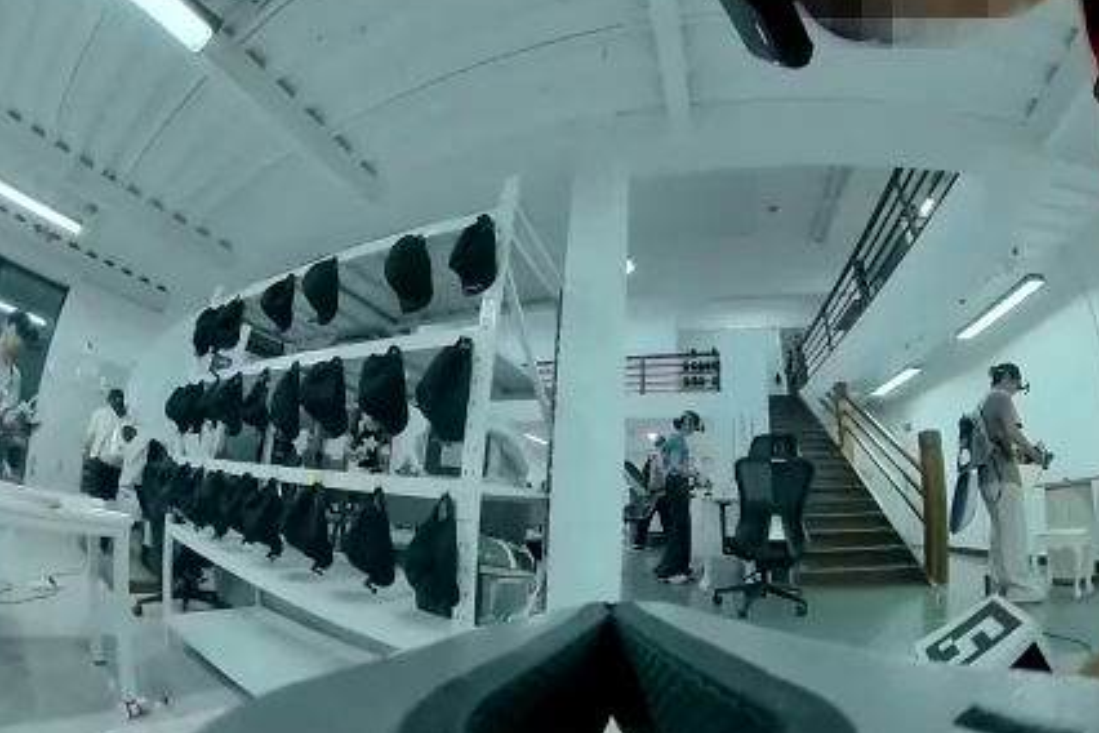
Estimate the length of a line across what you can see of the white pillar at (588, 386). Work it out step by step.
True size ~ 25.7 cm
Opposite edges: (555, 385), (622, 387)
Size in the image = sqrt((622 - 555)**2 + (387 - 385)**2) = 67 px
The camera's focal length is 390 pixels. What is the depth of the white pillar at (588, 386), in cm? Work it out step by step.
Depth = focal length * true size / size in the image = 390 * 25.7 / 67 = 149.6 cm
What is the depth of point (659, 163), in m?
1.768
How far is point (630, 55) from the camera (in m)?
1.447
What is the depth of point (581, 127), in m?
1.827
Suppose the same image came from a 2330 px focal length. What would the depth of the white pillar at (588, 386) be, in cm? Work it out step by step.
Depth = focal length * true size / size in the image = 2330 * 25.7 / 67 = 893.7 cm
